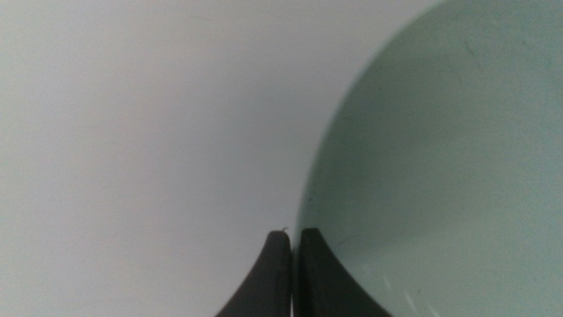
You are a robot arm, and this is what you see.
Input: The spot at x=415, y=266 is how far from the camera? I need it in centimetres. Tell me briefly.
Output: The camera is separated from the spot at x=415, y=266 by 15.5 cm.
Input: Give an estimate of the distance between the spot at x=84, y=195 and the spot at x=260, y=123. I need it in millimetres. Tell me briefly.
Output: Measured point to point, the spot at x=84, y=195 and the spot at x=260, y=123 are 124 mm apart.
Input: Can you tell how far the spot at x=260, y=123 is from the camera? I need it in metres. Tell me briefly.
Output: The depth of the spot at x=260, y=123 is 0.287 m.
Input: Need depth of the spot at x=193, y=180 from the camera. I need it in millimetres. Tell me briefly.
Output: The camera is separated from the spot at x=193, y=180 by 270 mm.
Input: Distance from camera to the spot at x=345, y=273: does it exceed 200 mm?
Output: no
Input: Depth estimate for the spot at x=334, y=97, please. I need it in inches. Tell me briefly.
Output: The depth of the spot at x=334, y=97 is 11.9 in.
